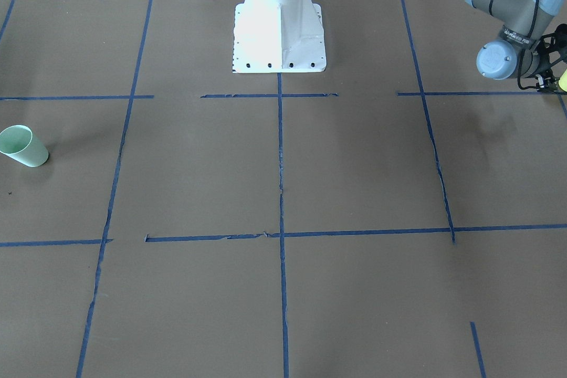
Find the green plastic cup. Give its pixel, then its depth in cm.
(18, 142), 85.1 cm
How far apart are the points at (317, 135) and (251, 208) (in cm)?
26.6
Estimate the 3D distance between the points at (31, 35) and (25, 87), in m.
0.196
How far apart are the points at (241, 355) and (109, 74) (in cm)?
82.4
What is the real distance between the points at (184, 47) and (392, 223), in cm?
77.1
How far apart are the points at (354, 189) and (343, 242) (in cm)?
13.8
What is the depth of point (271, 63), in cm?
102.1
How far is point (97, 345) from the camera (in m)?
0.727
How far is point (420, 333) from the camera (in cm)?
76.1
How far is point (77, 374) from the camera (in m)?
0.704
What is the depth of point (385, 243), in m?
0.839
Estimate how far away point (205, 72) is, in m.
1.018
